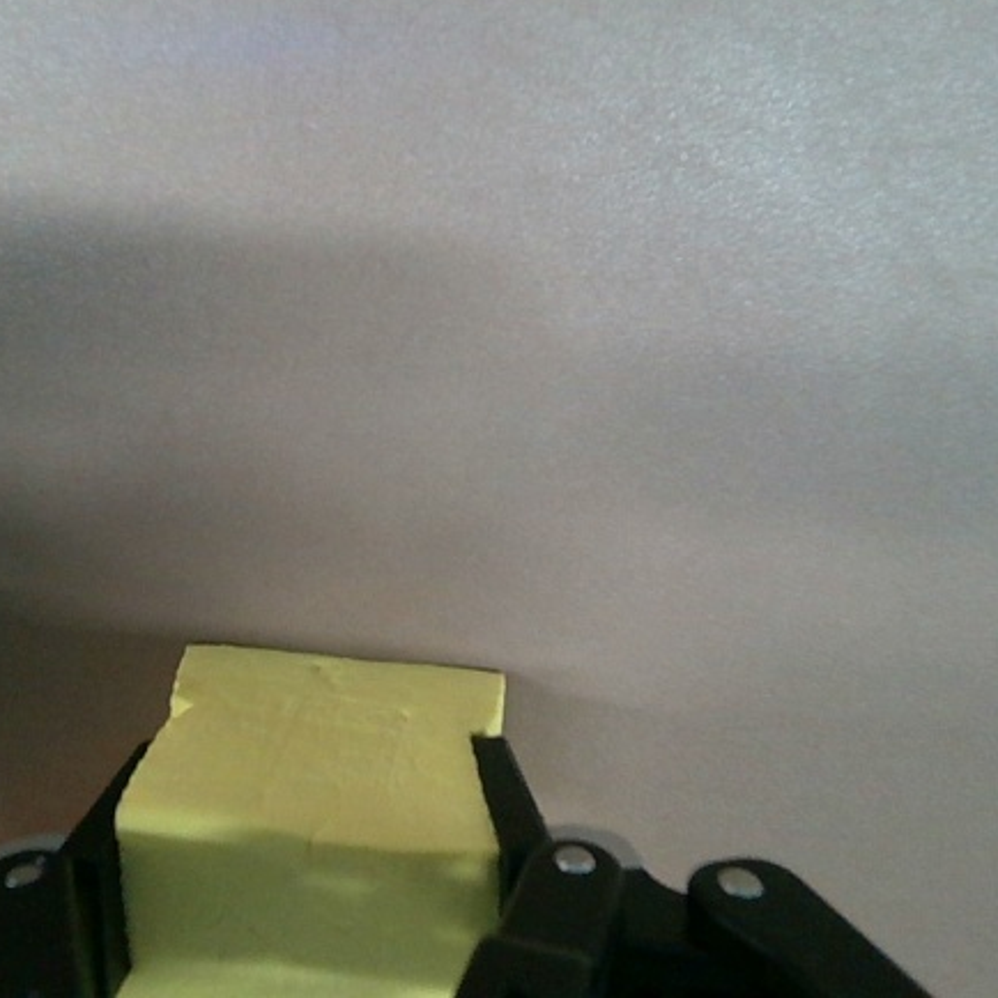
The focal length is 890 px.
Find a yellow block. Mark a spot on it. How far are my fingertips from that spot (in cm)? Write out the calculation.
Where the fingertips would meet: pixel (323, 773), depth ≈ 16.4 cm
Yellow block: pixel (309, 838), depth ≈ 12.2 cm
Forward = object depth − fingertip depth = 12.2 − 16.4 = -4.2 cm
Right of the fingertips ≈ 0.1 cm
Down from the fingertips ≈ -0.6 cm
Distance = √(forward² + right² + down²) = √((-4.2)² + 0.1² + (-0.6)²) = 4.2 cm
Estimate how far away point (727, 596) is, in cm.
17.0
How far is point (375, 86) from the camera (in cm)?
15.1
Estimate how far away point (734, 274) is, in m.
0.156
